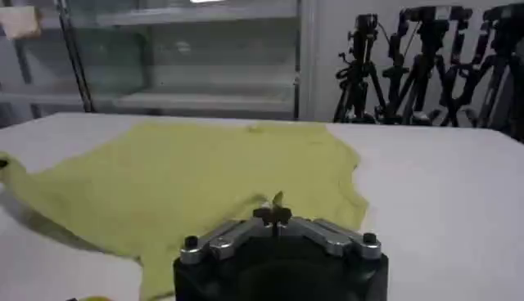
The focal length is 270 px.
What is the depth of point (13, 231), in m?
0.321
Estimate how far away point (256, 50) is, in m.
1.413
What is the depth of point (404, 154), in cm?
49.3
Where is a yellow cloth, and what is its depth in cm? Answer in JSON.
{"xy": [177, 177], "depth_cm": 42.8}
